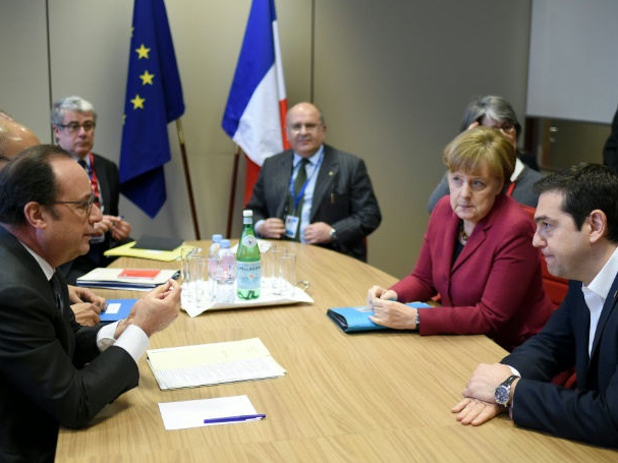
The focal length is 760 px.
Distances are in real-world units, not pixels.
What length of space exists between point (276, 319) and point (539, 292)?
94cm

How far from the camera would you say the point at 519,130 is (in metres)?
4.03

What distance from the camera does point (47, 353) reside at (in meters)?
1.79

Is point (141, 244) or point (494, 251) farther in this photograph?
point (141, 244)

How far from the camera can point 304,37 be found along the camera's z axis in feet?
18.5

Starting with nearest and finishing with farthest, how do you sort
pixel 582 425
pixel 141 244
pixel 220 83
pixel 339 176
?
1. pixel 582 425
2. pixel 141 244
3. pixel 339 176
4. pixel 220 83

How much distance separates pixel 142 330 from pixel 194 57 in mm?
3754

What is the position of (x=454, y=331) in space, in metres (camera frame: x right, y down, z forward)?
(0.48, 0.33, 2.49)

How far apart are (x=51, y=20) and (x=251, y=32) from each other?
1367 mm

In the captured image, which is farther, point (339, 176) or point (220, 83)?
point (220, 83)

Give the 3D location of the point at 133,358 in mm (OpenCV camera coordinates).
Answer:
(-458, 333, 1982)

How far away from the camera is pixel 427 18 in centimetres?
584

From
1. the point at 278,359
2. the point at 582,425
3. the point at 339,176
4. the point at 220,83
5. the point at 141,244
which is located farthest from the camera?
the point at 220,83

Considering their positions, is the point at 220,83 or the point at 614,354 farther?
the point at 220,83

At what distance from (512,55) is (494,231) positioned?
3835 mm

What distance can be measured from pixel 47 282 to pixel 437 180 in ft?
14.7

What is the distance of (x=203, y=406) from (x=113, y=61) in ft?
12.9

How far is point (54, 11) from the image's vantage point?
204 inches

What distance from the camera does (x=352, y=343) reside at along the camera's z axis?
7.92ft

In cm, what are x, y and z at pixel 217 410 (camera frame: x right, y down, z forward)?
(-23, 45, 190)

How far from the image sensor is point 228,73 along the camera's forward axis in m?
5.54

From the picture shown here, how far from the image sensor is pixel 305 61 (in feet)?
18.7

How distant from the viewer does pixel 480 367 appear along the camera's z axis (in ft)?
6.54
